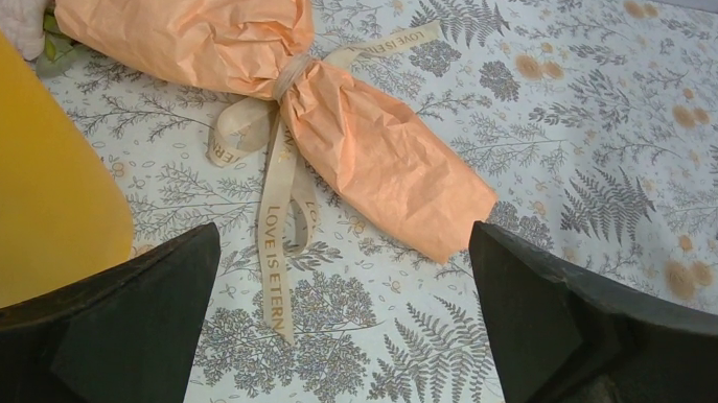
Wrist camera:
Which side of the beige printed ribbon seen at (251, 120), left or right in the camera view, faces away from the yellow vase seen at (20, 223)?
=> right
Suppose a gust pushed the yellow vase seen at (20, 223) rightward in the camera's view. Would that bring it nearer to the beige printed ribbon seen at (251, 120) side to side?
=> yes
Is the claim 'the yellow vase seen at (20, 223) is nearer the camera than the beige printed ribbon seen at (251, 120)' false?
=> no
